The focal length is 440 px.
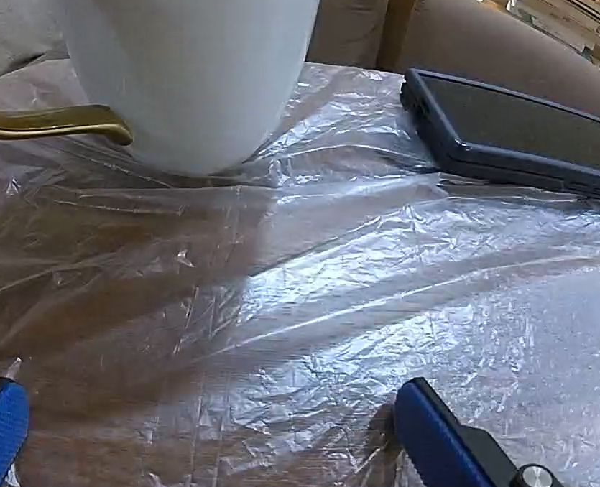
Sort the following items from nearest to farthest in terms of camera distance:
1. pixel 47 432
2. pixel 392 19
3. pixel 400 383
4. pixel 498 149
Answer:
pixel 47 432
pixel 400 383
pixel 498 149
pixel 392 19

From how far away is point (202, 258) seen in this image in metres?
0.13

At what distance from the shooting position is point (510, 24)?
80.4 cm

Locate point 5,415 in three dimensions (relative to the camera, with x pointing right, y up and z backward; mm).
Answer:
(-67, -40, -80)

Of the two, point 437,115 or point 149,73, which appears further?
point 437,115

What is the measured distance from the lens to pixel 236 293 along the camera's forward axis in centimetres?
12.7

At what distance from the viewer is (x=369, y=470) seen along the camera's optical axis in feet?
0.34

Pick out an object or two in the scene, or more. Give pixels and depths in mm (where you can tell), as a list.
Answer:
- white mug (192, 12): 94 mm
- crinkled clear plastic sheet (250, 301)

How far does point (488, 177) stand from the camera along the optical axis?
0.18 meters

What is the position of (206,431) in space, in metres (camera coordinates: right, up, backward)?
(-0.022, -0.047, -0.101)

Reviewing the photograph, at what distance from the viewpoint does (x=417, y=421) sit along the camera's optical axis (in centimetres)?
10.0

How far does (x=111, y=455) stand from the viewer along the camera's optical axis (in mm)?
91

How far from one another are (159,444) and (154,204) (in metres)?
0.08

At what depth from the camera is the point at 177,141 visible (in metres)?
0.13

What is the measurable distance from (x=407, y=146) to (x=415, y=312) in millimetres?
81

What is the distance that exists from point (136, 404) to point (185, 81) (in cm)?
8.7

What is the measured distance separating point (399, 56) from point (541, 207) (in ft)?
2.97

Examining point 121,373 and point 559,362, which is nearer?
point 121,373
